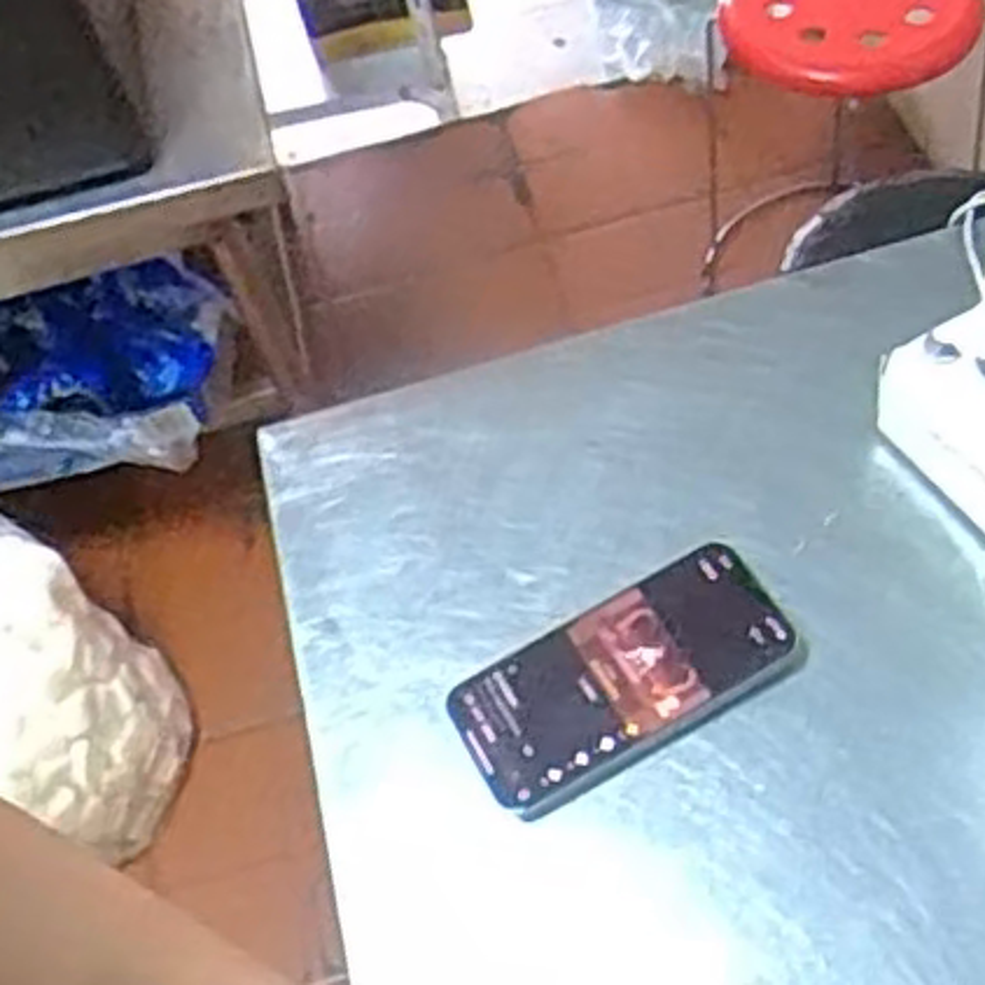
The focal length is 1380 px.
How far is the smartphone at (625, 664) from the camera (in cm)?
58.5
